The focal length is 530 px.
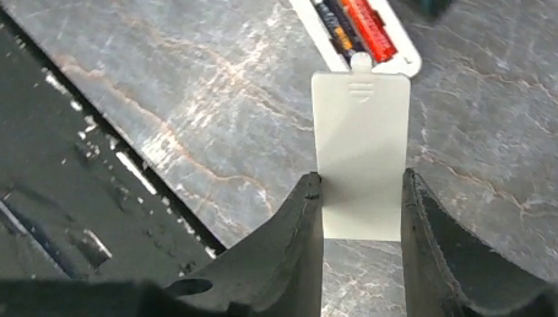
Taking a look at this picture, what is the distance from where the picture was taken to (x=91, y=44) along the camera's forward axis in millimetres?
269

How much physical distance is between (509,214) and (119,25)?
20.4 centimetres

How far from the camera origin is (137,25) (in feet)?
0.861

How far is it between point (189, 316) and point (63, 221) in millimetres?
257

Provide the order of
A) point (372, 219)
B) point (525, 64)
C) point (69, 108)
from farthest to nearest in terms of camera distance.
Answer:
point (69, 108), point (525, 64), point (372, 219)

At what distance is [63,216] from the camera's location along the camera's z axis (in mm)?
280

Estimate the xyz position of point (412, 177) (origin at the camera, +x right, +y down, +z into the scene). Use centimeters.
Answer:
(3.5, 0.5, 13.4)

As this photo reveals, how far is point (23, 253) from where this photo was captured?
283 millimetres

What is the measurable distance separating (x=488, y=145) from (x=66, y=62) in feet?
0.672

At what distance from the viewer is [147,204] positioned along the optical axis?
0.270m

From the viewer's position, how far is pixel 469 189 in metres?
0.234

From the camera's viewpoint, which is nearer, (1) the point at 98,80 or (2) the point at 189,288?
(2) the point at 189,288

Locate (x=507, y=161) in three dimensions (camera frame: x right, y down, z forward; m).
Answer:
(0.104, 0.002, 0.229)

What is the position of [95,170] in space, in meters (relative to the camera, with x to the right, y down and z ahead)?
(-0.087, 0.005, 0.275)

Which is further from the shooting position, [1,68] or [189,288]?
[1,68]

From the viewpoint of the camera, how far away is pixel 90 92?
0.272 m

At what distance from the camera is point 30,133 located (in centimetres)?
27.9

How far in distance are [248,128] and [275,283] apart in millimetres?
182

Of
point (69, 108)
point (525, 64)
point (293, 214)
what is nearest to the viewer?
point (293, 214)

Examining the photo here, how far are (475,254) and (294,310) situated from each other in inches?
1.33

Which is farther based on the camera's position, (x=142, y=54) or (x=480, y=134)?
(x=142, y=54)

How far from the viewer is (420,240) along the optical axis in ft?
0.308
